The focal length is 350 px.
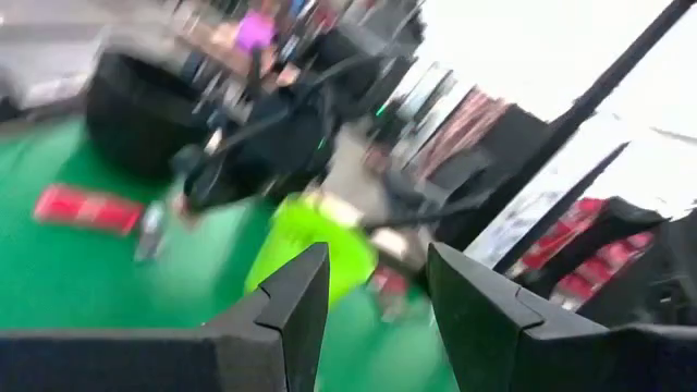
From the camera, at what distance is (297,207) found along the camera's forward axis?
1.626 feet

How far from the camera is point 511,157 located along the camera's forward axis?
3.273m

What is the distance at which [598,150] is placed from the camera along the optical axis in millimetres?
2366

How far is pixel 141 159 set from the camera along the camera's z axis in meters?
0.465

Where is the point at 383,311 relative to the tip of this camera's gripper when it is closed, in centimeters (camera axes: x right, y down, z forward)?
(4.8, 17.8, 50.4)

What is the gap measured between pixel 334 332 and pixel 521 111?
3.621 meters

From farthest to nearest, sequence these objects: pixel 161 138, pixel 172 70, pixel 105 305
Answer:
pixel 172 70 → pixel 161 138 → pixel 105 305

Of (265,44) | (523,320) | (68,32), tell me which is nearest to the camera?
(523,320)

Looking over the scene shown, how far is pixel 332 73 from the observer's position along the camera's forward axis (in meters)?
0.325

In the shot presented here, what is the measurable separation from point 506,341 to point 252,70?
1.638m

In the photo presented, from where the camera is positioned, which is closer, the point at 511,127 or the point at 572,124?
the point at 572,124

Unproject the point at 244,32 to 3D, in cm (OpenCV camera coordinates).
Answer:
(-54.8, -86.0, 180.9)

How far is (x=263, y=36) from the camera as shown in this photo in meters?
1.815

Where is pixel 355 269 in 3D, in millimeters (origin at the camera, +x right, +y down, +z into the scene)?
(7, 96, 481)

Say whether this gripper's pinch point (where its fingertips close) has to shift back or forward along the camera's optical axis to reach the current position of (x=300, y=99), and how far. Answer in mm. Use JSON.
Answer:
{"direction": "forward", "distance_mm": 174}

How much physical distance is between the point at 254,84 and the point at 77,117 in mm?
1096

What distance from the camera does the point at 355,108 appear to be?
34.2cm

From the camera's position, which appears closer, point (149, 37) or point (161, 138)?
point (161, 138)

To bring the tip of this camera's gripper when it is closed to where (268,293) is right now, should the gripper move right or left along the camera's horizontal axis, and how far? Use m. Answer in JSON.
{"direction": "left", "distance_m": 0.027}

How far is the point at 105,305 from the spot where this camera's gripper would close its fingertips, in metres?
0.335

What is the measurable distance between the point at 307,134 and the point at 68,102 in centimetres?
46.2

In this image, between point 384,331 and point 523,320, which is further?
point 384,331

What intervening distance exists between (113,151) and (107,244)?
0.138m

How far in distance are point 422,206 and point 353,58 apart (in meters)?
2.216

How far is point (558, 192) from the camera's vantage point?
96.91 inches

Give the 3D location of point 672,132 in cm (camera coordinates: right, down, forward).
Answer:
(308.2, -63.7, 334.1)

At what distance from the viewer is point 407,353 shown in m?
0.561
